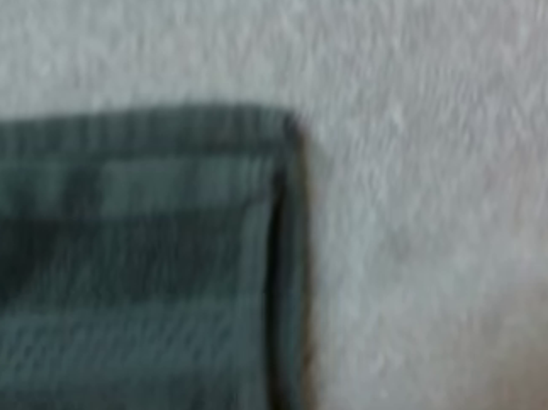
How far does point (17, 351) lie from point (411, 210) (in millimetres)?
126

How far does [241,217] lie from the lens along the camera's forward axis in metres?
0.304

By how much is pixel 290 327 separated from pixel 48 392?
77mm

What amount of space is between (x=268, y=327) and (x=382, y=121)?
0.072m

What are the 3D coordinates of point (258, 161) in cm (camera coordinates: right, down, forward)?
(-0.5, -1.3, 30.8)

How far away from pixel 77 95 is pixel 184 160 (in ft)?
0.197

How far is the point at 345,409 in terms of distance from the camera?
289 millimetres

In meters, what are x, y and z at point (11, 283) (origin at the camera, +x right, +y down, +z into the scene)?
(-0.081, 0.024, 0.319)

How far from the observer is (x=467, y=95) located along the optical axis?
308 mm

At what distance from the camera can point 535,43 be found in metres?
0.306

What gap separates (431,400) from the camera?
0.925ft

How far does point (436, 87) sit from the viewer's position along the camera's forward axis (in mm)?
312

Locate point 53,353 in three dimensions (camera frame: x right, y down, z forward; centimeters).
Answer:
(-6.6, 4.5, 31.1)

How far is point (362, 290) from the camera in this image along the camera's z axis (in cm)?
29.9

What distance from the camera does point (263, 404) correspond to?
0.955 feet

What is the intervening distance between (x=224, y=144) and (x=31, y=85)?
3.38 inches

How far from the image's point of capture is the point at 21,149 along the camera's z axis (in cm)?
33.2

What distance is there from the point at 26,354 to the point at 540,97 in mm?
171
